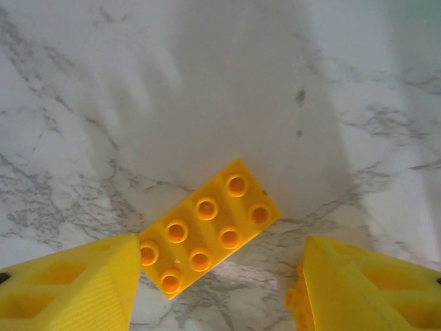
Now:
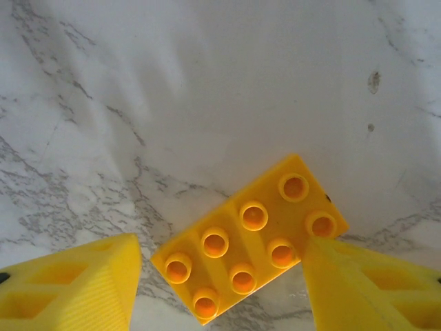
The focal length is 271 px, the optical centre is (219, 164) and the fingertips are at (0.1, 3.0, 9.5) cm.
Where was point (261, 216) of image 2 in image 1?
[212, 208]
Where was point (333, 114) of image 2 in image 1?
[270, 124]
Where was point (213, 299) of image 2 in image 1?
[177, 277]
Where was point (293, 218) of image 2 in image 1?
[237, 209]
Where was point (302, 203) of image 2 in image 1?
[243, 197]
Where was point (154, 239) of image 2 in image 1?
[128, 228]
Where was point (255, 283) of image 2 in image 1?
[210, 262]
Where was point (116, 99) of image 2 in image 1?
[93, 112]
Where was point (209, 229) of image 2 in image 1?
[171, 221]
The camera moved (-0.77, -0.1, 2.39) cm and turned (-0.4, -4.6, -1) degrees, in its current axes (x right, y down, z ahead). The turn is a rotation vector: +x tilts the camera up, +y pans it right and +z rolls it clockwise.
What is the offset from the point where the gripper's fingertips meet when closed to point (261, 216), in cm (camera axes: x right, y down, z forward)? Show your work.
Same point in image 1: (212, 208)
Lens distortion: small
Corrected for the turn = (212, 208) rotated by (0.4, 4.6, 1) degrees = (233, 206)
Parallax in x = 233 - 261 = -28 px
Pixels from centre = 233 - 219 = 14 px
Depth = (focal length * move right - pixels from centre * move ahead) / parallax = (271 * (-0.77) - 14 * 2.39) / (-28) = (-208.67 - 33.46) / (-28) = -242.13 / (-28) = 8.6 cm
Right of the camera = (x - centre x) * depth / focal length = (261 - 219) * 8.6 / 271 = 1.3 cm
Down from the camera = (y - centre y) * depth / focal length = (216 - 164) * 8.6 / 271 = 1.7 cm
Offset = (right, down, depth) - fingertips = (1.3, 1.7, 8.6) - (0.1, 3.0, 9.5) = (1.2, -1.3, -0.9) cm
Is that point where the fingertips would close? maybe
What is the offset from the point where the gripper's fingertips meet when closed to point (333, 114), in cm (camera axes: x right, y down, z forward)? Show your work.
Same point in image 1: (270, 124)
Lens distortion: small
Corrected for the turn = (270, 124) rotated by (0.4, 4.6, 1) degrees = (294, 122)
Parallax in x = 294 - 333 = -39 px
Pixels from centre = 294 - 219 = 75 px
Depth = (focal length * move right - pixels from centre * move ahead) / parallax = (271 * (-0.77) - 75 * 2.39) / (-39) = (-208.67 - 179.25) / (-39) = -387.92 / (-39) = 9.9 cm
Right of the camera = (x - centre x) * depth / focal length = (333 - 219) * 9.9 / 271 = 4.2 cm
Down from the camera = (y - centre y) * depth / focal length = (114 - 164) * 9.9 / 271 = -1.8 cm
Offset = (right, down, depth) - fingertips = (4.2, -1.8, 9.9) - (0.1, 3.0, 9.5) = (4.1, -4.8, 0.4) cm
Is that point where the fingertips would close? no
